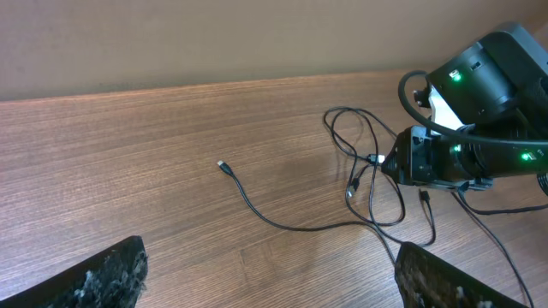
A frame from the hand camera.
**please estimate depth for the spot at (x=426, y=224)
[inches]**
17.0 inches

**Where along the depth axis is the spot at (x=45, y=190), counting from the camera? [inches]**
12.7 inches

**How much is the distance from the spot at (x=20, y=89) to the spot at (x=45, y=190)? [inches]**
6.5 inches

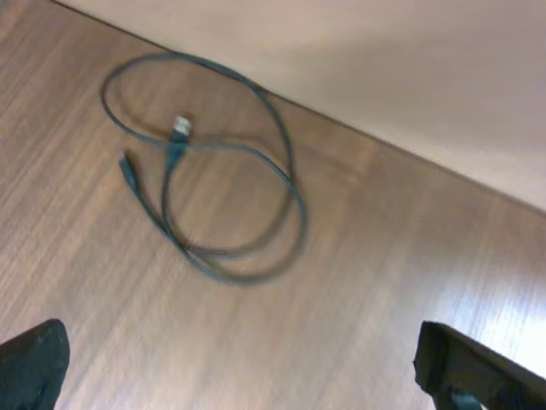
**please estimate depth for the spot at (x=152, y=246)
[inches]**
12.1 inches

**Where along the depth axis is the spot at (x=71, y=121), counting from the camera? [inches]**
12.9 inches

**How much is the distance from the spot at (x=152, y=246) to the spot at (x=0, y=66)? [inches]**
9.2 inches

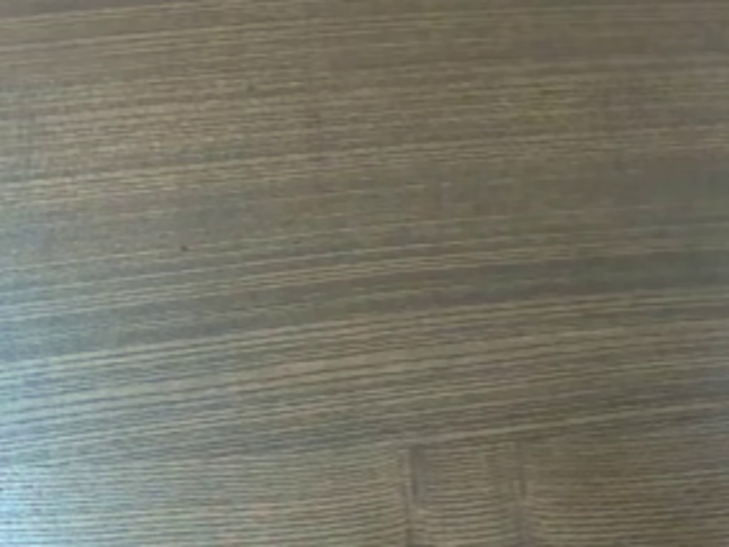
**please estimate depth for the spot at (x=332, y=193)
[inches]**
12.2 inches

**Where along the depth axis is the spot at (x=506, y=437), counting from the camera? [inches]**
11.1 inches

**How much is the distance from the spot at (x=332, y=514) to the spot at (x=227, y=450)? [inches]**
1.6 inches

